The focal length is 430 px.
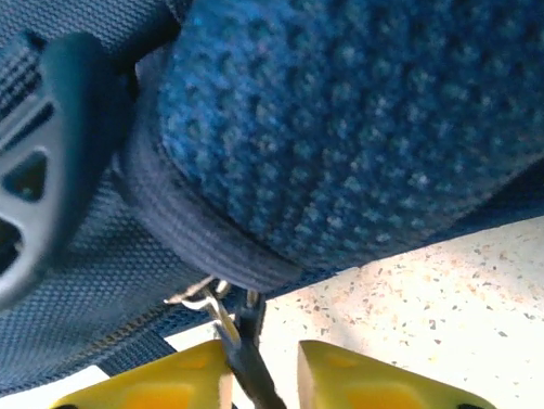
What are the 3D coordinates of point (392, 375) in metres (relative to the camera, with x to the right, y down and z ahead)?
(0.021, 0.029, 0.073)

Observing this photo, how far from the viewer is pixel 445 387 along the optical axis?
0.227 ft

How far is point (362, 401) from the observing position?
7.1 centimetres

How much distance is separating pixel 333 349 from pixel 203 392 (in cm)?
2.8

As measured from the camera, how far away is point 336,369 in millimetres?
76

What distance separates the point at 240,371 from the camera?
0.082 m

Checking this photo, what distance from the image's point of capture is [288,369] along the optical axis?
0.690ft

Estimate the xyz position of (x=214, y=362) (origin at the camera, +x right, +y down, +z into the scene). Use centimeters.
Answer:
(-1.1, 2.9, 7.8)

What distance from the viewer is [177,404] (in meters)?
0.071

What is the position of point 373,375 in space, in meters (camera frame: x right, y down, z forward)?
(0.017, 0.029, 0.073)

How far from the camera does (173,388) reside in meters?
0.070

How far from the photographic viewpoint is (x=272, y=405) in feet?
0.274

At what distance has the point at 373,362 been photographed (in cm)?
7.8
